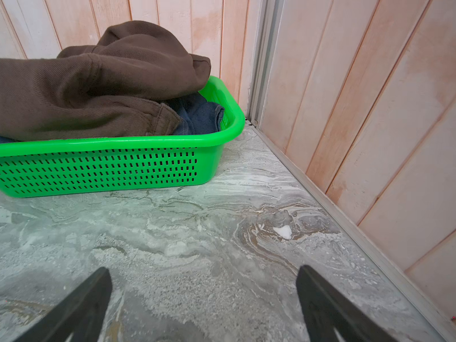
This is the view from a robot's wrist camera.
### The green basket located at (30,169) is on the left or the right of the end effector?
left

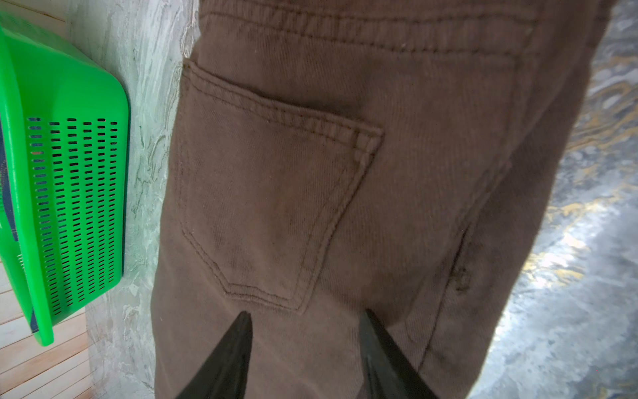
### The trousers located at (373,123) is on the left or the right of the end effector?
right

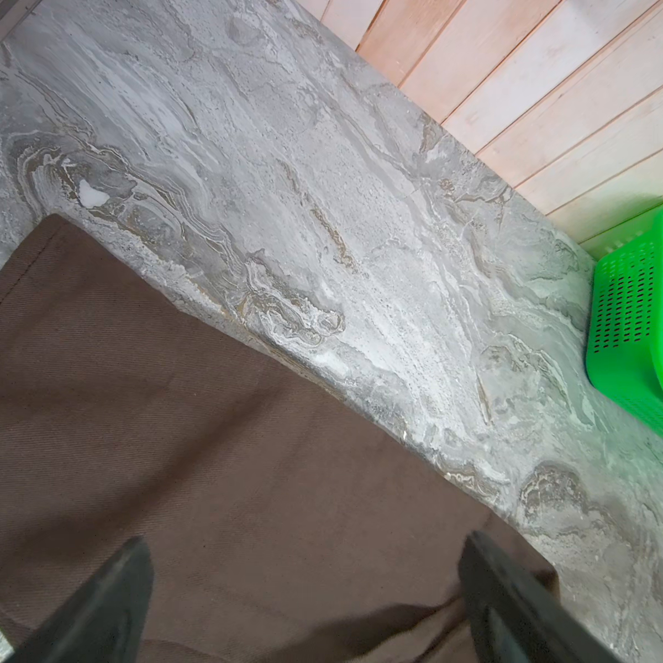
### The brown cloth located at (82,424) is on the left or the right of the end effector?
left

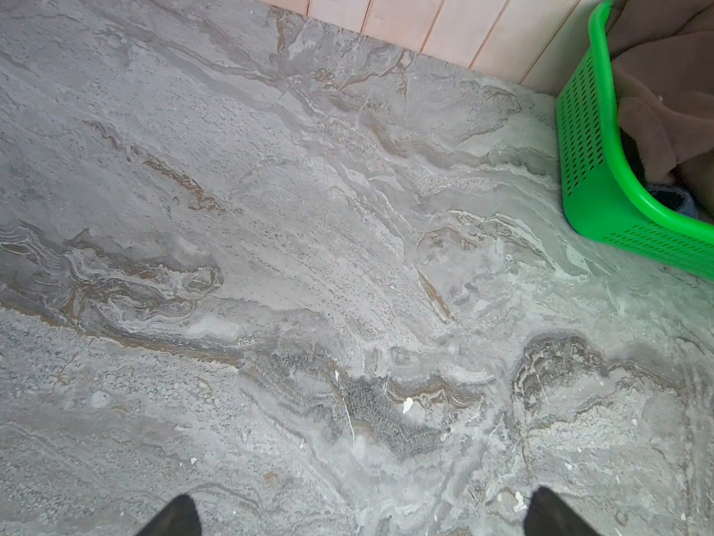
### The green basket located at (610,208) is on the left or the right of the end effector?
right

